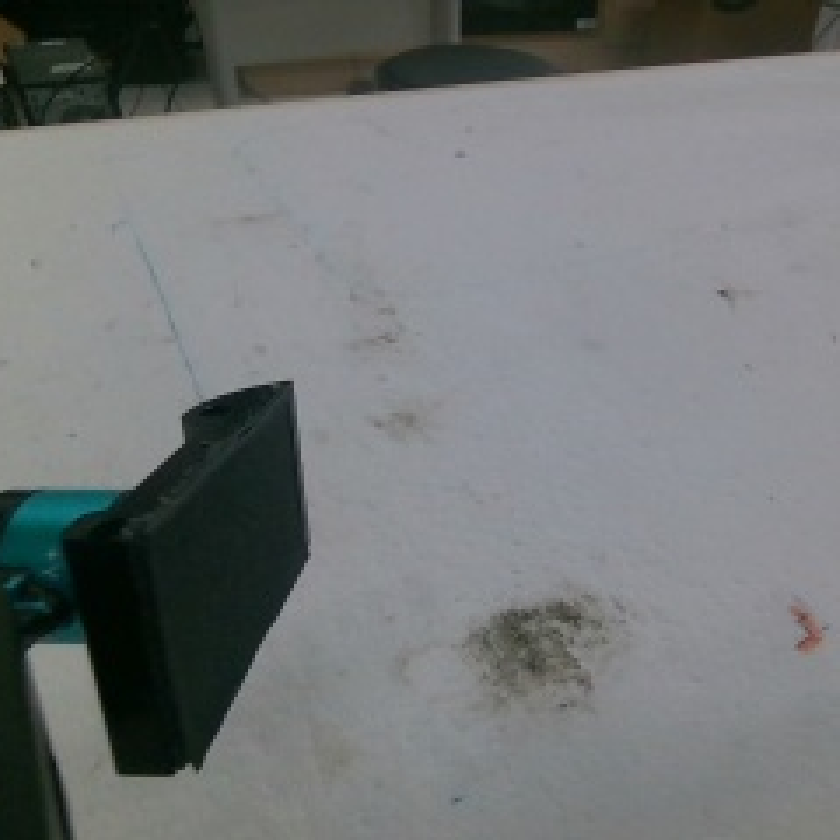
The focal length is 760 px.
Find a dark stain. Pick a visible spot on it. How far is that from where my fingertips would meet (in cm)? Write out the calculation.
Where the fingertips would meet: pixel (590, 470), depth ≈ 11.4 cm
Dark stain: pixel (533, 645), depth ≈ 15.0 cm
Ahead = object depth - fingertip depth = 15.0 - 11.4 = 3.6 cm
Right of the fingertips ≈ -0.8 cm
Down from the fingertips ≈ 3.7 cm
Total distance = sqrt(ahead^2 + right^2 + down^2) = sqrt(3.6^2 + (-0.8)^2 + 3.7^2) = 5.2 cm
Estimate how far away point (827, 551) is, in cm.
17.4
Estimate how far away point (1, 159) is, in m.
0.317
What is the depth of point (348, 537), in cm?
16.8
